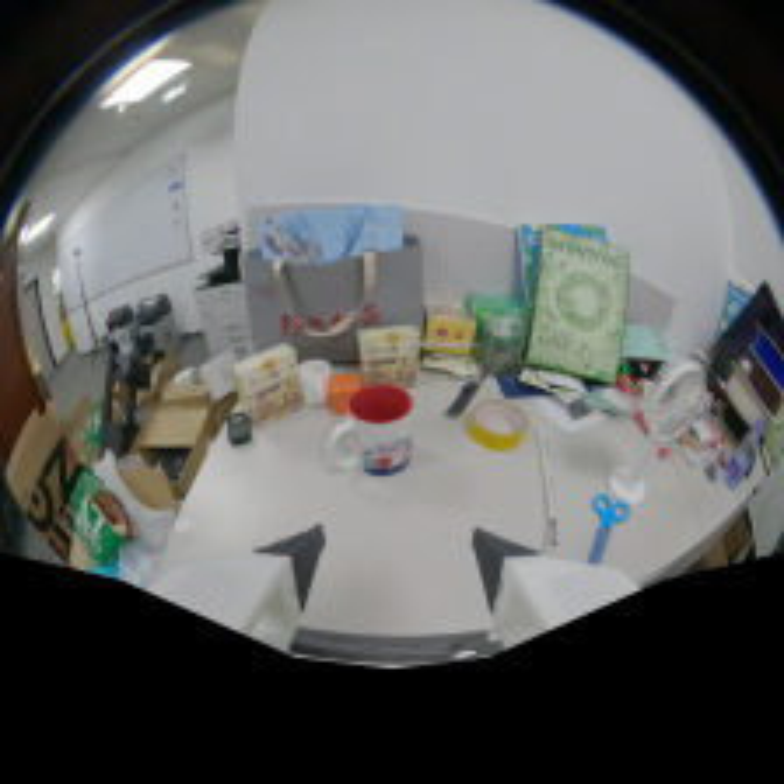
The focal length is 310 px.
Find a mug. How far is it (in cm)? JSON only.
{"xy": [376, 428], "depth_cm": 34.2}
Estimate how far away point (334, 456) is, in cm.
36.4
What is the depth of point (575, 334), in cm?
50.8
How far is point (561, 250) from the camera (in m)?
0.485
